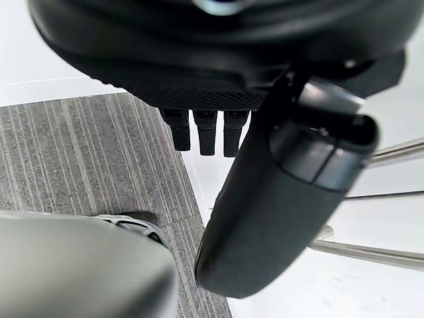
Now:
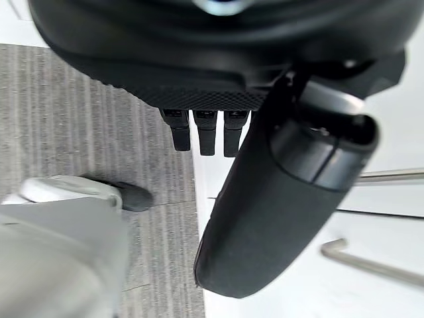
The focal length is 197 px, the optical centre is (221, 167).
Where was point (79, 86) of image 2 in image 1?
[64, 131]
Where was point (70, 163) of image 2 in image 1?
[71, 205]
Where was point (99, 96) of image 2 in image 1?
[85, 136]
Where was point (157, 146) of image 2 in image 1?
[150, 170]
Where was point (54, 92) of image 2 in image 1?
[42, 142]
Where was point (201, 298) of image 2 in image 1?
[226, 308]
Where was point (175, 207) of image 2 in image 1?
[181, 224]
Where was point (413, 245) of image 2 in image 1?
[382, 220]
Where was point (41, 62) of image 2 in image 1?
[24, 118]
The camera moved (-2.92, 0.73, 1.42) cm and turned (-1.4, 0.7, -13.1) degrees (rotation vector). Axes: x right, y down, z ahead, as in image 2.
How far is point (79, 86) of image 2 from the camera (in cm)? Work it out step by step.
Same point in image 1: (64, 131)
Lens distortion: small
Without the rotation = (64, 131) rotated by (1.4, -0.7, 13.1) degrees = (72, 90)
Parallax in x = 72 − 79 = -7 px, too small to triangulate
Depth ≈ 56.1 cm
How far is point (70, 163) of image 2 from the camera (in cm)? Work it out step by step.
Same point in image 1: (71, 205)
Lens distortion: small
Without the rotation = (71, 205) rotated by (1.4, -0.7, 13.1) degrees = (63, 165)
Parallax in x = 63 − 70 = -7 px, too small to triangulate
Depth ≈ 53.7 cm
